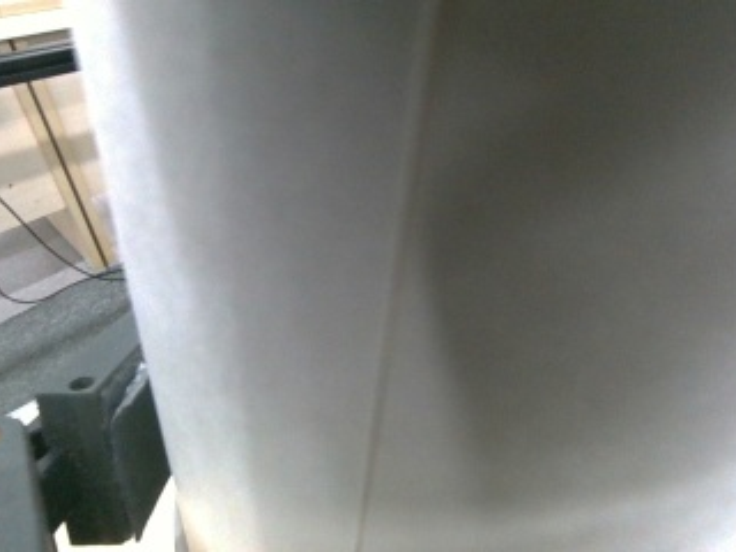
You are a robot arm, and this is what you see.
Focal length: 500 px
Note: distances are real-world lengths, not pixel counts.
The distance from point (21,109) to point (104,527) is 1.392 m.
Going straight from point (74,431) to point (14,210) covers 1.441 m.
The z-distance from the camera to point (72,95) is 1.235 m.
Looking through the camera, point (67,290) is about 1.435 m away.
The distance from the camera to point (74,431) is 0.070 m.
Point (104,527) appears at a camera distance of 0.076 m.
The depth of point (21,109) is 1.155 m.
